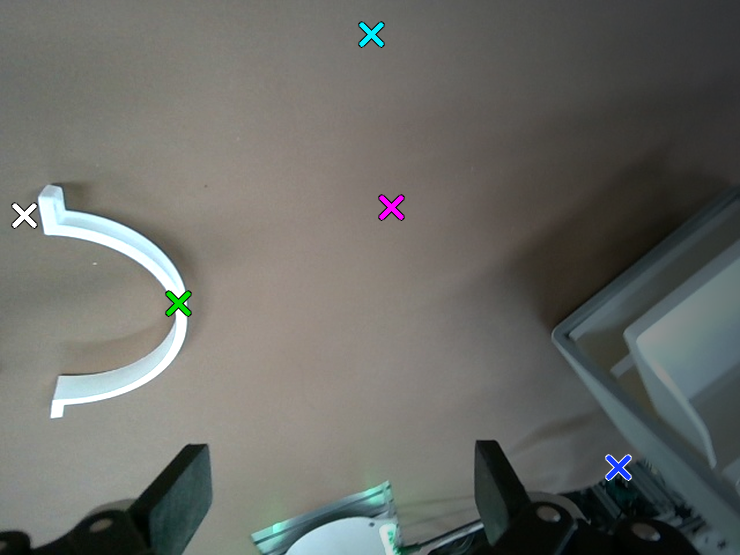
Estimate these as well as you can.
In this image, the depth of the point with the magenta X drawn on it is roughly 38.2 cm.
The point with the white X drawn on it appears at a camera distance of 29.6 cm.
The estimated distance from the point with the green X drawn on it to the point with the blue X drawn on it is 85.7 cm.
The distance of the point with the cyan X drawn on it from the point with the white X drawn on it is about 26.2 cm.
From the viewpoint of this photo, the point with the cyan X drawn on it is 30.3 cm away.
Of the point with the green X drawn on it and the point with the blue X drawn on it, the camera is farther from the point with the blue X drawn on it.
